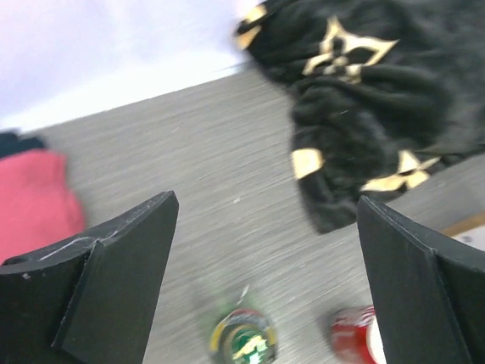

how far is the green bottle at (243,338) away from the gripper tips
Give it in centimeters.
12.7 cm

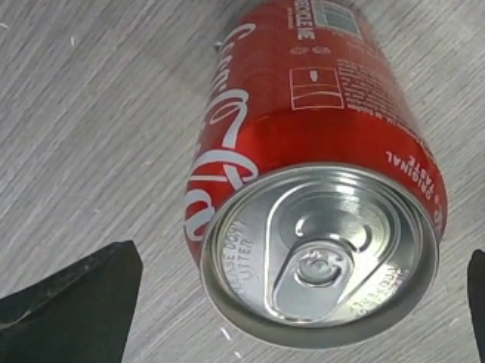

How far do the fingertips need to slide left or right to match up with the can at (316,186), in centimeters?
right: 0.4 cm

